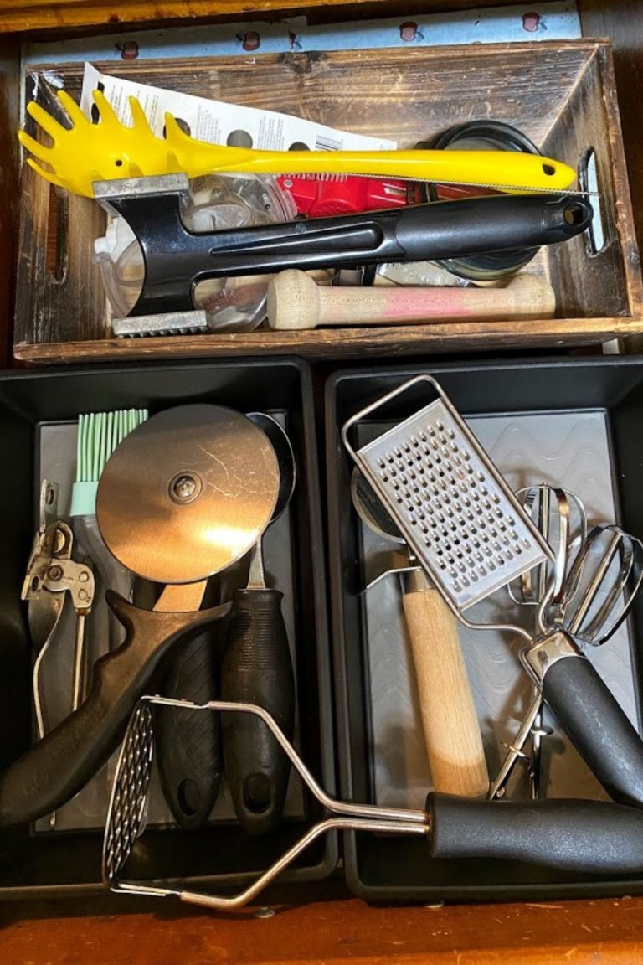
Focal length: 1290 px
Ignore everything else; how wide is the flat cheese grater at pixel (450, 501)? 5.9 centimetres
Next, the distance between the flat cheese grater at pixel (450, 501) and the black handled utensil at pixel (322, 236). 15.4 centimetres
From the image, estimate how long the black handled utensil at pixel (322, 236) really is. 23.6 centimetres
